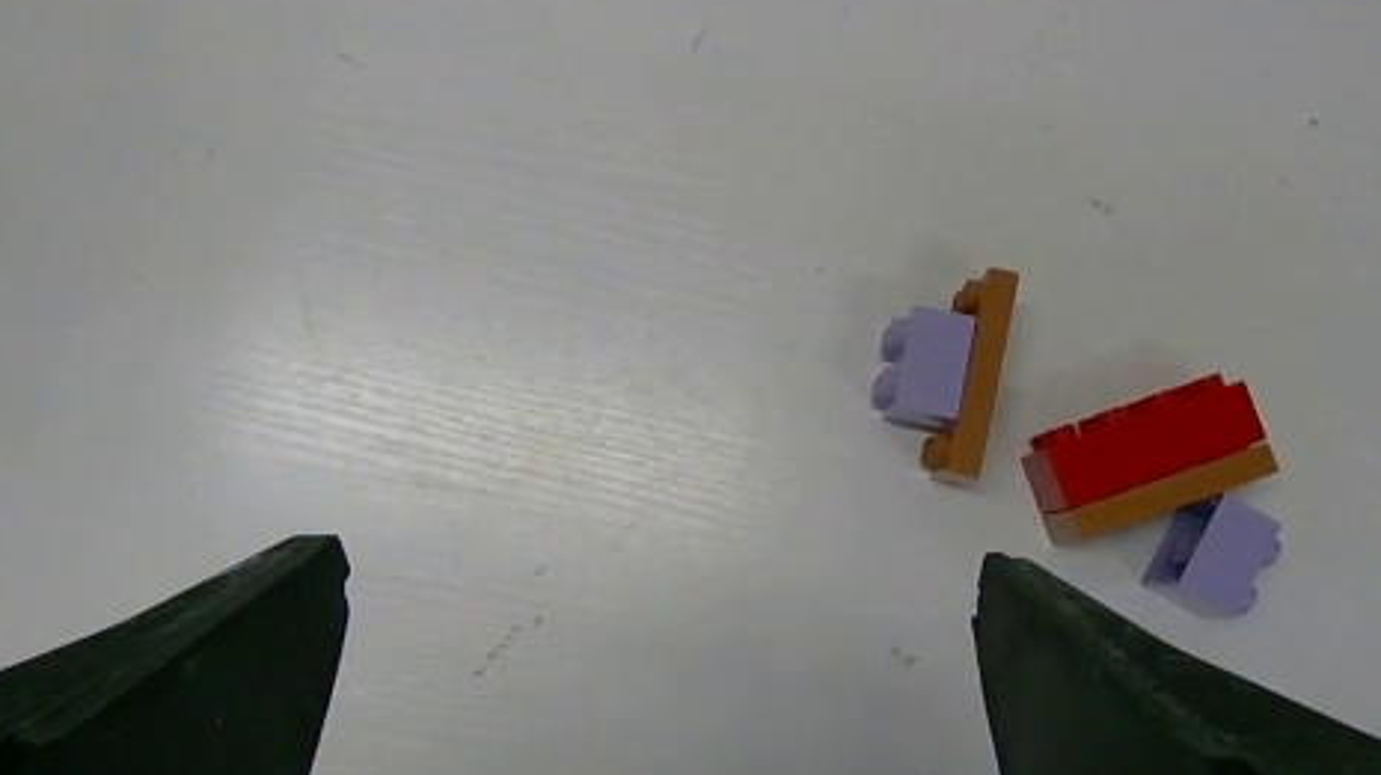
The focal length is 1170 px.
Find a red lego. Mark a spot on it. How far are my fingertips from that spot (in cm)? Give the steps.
Where the fingertips would meet: pixel (653, 575), depth ≈ 14.9 cm
Red lego: pixel (1147, 440), depth ≈ 34.4 cm
Ahead = object depth - fingertip depth = 34.4 - 14.9 = 19.5 cm
Right of the fingertips ≈ 13.8 cm
Down from the fingertips ≈ -1.8 cm
Distance = √(ahead² + right² + down²) = √(19.5² + 13.8² + (-1.8)²) = 24.0 cm
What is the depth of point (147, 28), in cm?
39.0
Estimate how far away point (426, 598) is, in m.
0.371
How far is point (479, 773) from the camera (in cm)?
36.6
